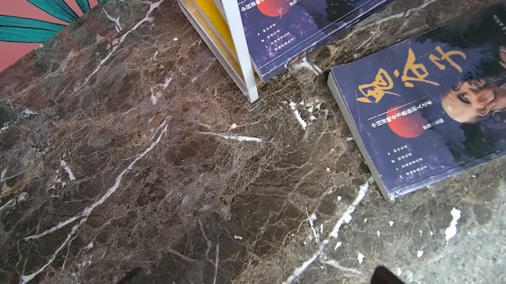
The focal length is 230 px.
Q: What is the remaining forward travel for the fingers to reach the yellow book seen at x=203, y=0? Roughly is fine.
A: Roughly 11 inches.
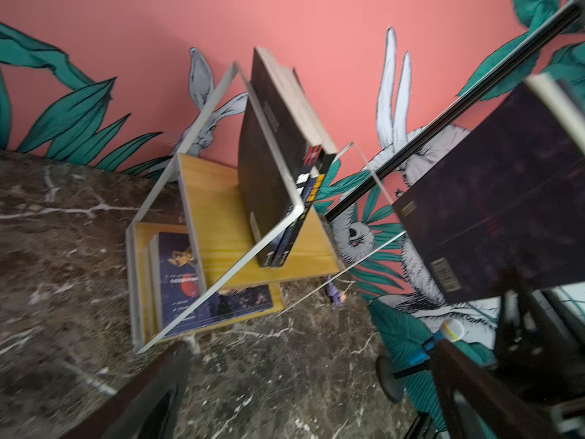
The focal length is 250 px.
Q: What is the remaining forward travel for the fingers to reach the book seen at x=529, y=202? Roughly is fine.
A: Roughly 5 inches.
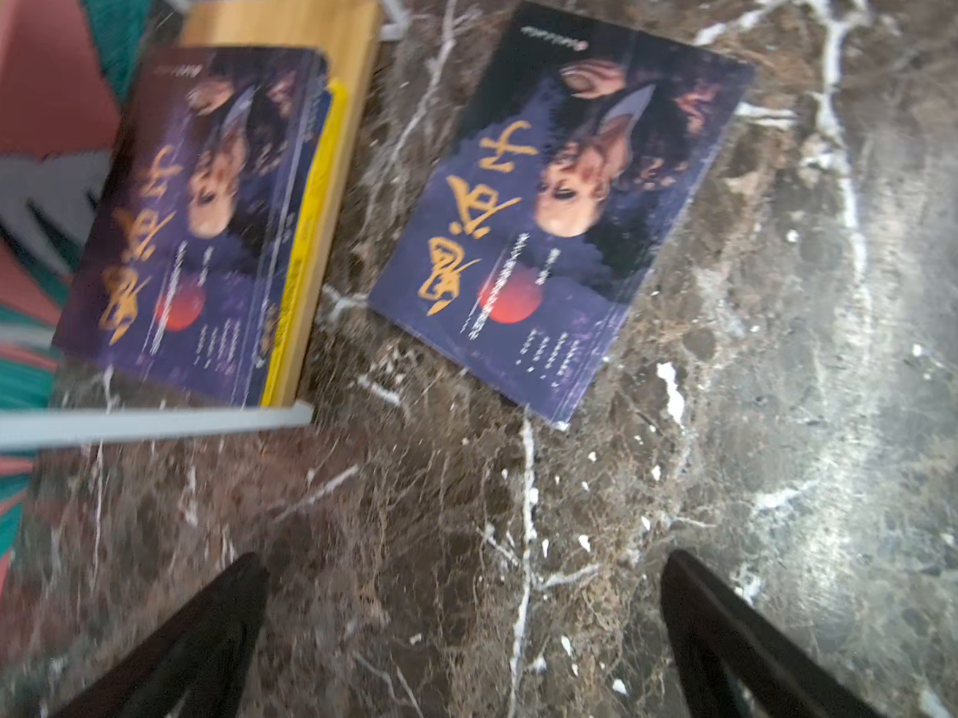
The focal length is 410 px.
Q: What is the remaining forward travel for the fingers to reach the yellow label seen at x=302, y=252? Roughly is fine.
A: Roughly 8 inches.
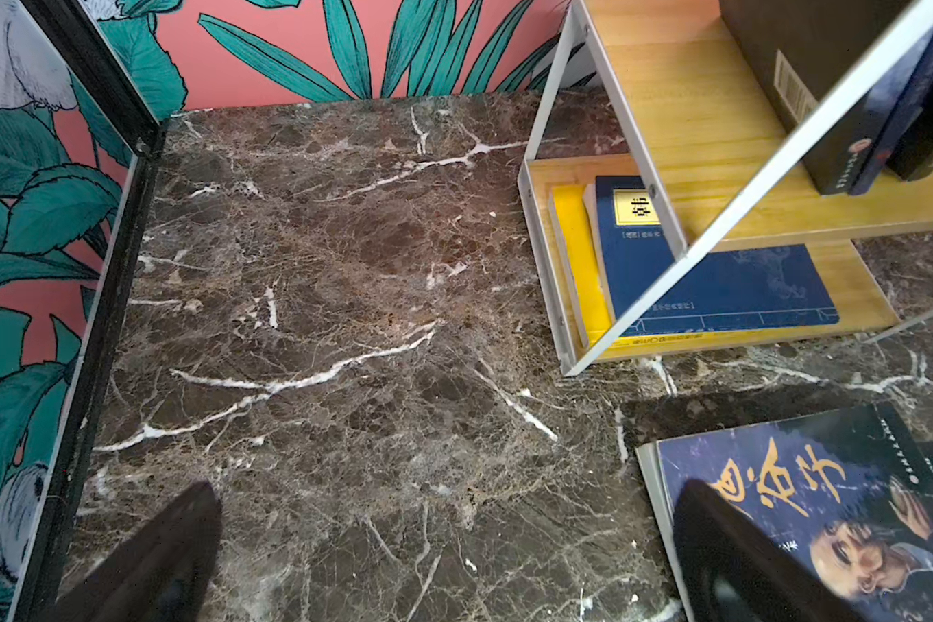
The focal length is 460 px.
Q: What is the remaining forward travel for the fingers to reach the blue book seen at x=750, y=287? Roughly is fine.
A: Roughly 10 inches.
